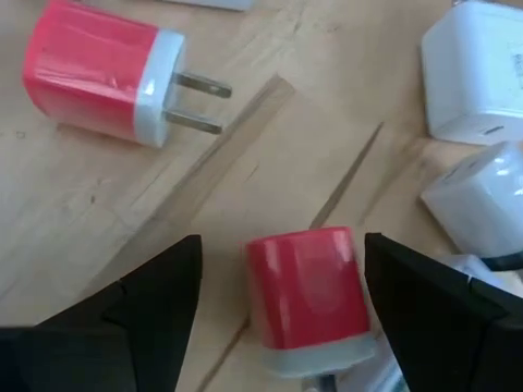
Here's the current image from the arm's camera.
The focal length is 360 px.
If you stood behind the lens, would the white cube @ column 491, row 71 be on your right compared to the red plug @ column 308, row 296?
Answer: yes
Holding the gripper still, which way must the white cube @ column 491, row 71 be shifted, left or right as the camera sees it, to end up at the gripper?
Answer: left
